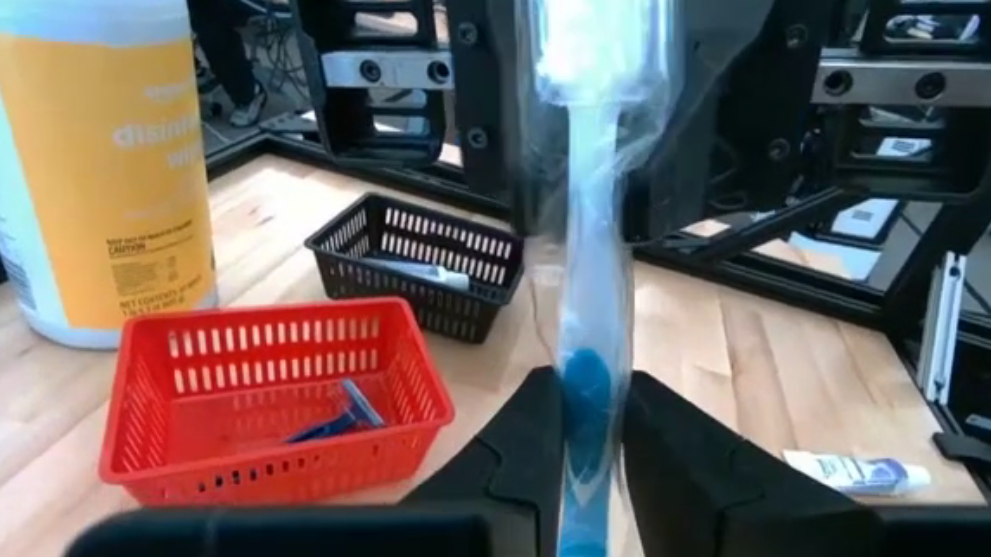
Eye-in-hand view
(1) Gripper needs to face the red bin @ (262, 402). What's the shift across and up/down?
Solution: Left 7.2 inches, down 4.6 inches.
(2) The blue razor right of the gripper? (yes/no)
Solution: No.
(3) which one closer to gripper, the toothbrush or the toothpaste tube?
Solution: The toothbrush.
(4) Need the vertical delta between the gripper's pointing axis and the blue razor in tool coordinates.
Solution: Down 4.6 inches.
